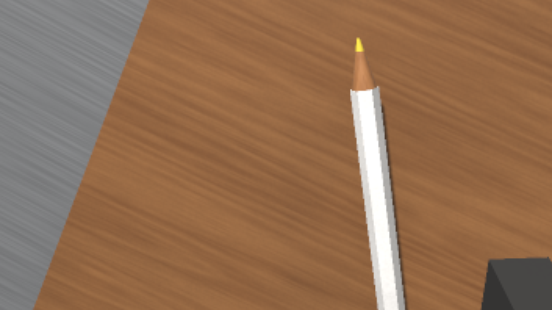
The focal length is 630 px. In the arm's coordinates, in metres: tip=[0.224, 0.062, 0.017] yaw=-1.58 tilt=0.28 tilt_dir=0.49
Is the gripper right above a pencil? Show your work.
Pencil: pixel (387, 268)
Going straight down, the gripper lands at: (267, 183)
Gap right in the image ≈ 0.034 m
Gap up in the image ≈ -0.022 m
Image right, in the arm's axes = (cos(yaw), sin(yaw)) = (cos(-1.58), sin(-1.58)) = (-0.009, -1.000)
Image up, in the arm's axes = (-sin(yaw), cos(yaw)) = (1.000, -0.009)
Move = gap right * image right + gap up * image up = 0.034 * (-0.009, -1.000) + (-0.022) * (1.000, -0.009) = (-0.022, -0.034) m
Target = tip + move = (0.224, 0.062) + (-0.022, -0.034) = (0.202, 0.028) m
Length of the move = sqrt((-0.022)^2 + (-0.034)^2) = 0.040 m
Lined up (within 0.02 m)? 0.040 >= 0.02, so no
